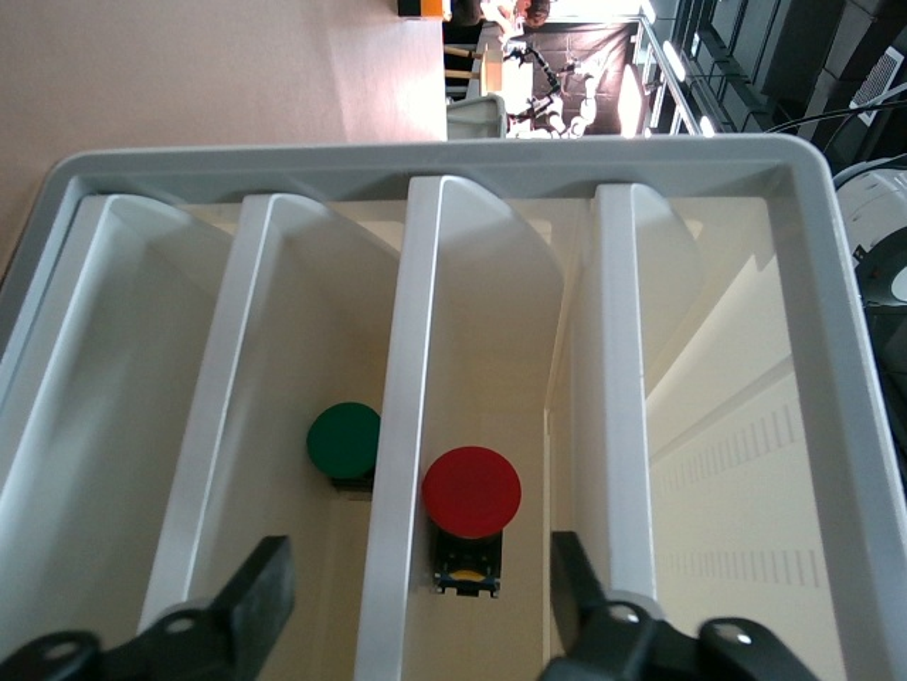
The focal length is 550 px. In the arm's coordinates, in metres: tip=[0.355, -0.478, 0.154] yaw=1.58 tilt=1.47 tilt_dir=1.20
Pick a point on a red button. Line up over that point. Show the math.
Red button: at (471, 488)
Where the gripper would land: (423, 554)
Error right in the image ≈ 0.051 m
Error up in the image ≈ -0.018 m (measured parallel to the ground, though from here the point appears above the landing spot)
Image right, in the arm's axes = (cos(yaw), sin(yaw)) = (cos(1.58), sin(1.58)) = (-0.009, 1.000)
Image up, in the arm's axes = (-sin(yaw), cos(yaw)) = (-1.000, -0.009)
Move = error right · image right + error up · image up = 0.051 · (-0.009, 1.000) + (-0.018) · (-1.000, -0.009) = (0.018, 0.051) m
Target = tip + move = (0.355, -0.478) + (0.018, 0.051) = (0.373, -0.427) m
Length of the move = √(0.018² + 0.051²) = 0.054 m
Lined up already (within 0.02 m)? 0.054 ≥ 0.02, so no
